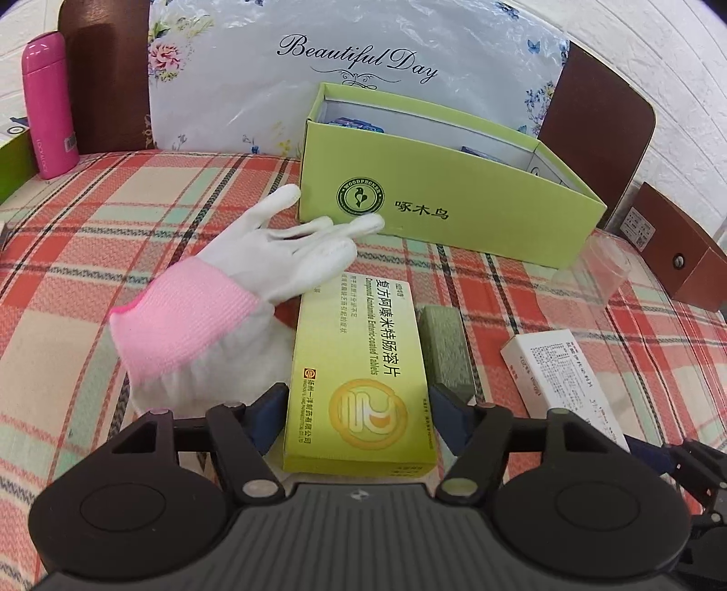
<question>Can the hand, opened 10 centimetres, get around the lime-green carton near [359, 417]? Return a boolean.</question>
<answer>true</answer>
